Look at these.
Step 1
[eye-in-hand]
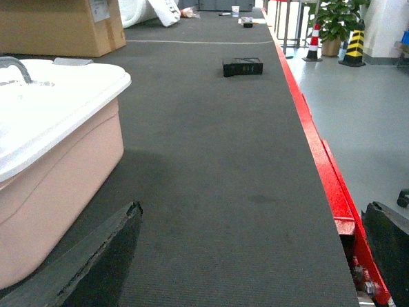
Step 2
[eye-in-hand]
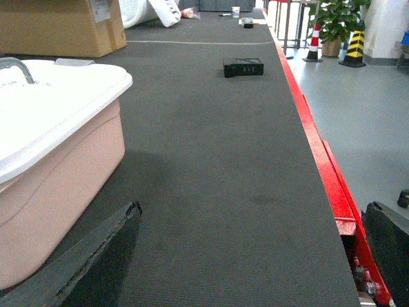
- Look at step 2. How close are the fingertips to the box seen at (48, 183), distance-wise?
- about 27.8 centimeters
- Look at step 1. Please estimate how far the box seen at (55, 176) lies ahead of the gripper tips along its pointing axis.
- about 17.2 centimeters
